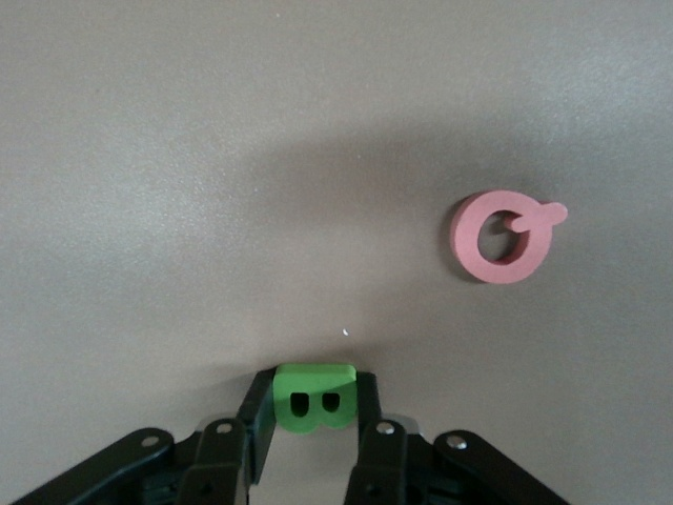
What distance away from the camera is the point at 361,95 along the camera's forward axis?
13.9cm

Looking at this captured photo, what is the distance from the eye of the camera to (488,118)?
140 mm

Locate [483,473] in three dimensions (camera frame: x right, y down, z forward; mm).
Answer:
(34, 52, 96)

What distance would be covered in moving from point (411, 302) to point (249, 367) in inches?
2.61

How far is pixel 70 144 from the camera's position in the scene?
0.142 metres

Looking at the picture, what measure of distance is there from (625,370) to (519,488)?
3.68 inches

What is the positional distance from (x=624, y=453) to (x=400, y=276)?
11.5 cm

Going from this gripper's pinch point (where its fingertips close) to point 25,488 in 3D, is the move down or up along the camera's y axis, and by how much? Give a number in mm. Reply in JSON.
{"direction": "down", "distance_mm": 32}

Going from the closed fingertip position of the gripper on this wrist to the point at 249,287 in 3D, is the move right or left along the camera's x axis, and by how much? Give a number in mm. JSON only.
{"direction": "left", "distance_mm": 23}

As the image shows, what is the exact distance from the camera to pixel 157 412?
15.9 centimetres

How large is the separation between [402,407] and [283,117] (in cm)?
11.6

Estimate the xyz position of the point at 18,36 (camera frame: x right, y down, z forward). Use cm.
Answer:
(-10.8, -7.4, 13.6)

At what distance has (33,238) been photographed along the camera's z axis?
14.8 centimetres

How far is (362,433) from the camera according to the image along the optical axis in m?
0.122

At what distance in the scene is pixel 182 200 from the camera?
0.476 feet

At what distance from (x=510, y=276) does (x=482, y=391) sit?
48 millimetres

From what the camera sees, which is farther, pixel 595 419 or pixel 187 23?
pixel 595 419

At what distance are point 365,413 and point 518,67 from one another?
0.125 meters

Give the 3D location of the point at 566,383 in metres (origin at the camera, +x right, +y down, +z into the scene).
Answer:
(0.087, 0.049, 0.155)

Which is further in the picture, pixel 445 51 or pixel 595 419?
pixel 595 419

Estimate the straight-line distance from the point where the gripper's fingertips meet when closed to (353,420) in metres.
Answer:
0.018

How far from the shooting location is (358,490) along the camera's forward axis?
0.280 ft

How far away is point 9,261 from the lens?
14.9 cm

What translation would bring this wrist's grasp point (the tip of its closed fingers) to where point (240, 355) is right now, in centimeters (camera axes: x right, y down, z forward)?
(-2.8, -2.5, -1.0)
